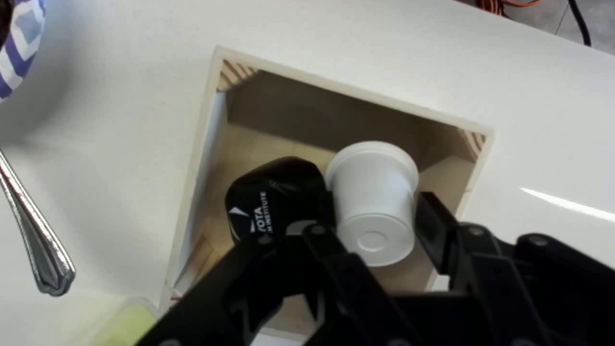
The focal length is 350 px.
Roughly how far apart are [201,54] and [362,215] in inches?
5.24

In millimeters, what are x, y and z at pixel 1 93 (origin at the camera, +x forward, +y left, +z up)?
(172, 150, 40)

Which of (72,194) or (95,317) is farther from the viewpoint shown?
(95,317)

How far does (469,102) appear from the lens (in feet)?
0.726

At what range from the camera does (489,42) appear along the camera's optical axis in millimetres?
213

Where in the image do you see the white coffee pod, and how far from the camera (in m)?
(372, 202), 0.157 m

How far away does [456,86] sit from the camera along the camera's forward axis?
218mm

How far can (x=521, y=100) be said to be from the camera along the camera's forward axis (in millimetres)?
223

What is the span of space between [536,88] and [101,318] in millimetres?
325

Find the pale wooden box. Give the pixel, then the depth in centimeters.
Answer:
[353, 89], 19.6 centimeters

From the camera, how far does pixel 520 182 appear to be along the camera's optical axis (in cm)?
23.7

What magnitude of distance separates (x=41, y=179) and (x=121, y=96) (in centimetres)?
7.4

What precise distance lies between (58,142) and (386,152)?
194 mm

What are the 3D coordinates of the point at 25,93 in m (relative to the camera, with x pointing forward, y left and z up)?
(0.205, 0.165, 0.047)

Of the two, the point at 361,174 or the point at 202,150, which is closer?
the point at 361,174

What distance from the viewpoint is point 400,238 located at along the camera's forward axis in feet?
0.528

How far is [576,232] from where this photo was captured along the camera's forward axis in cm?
24.9

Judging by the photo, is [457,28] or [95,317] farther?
[95,317]

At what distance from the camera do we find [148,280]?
0.239 meters
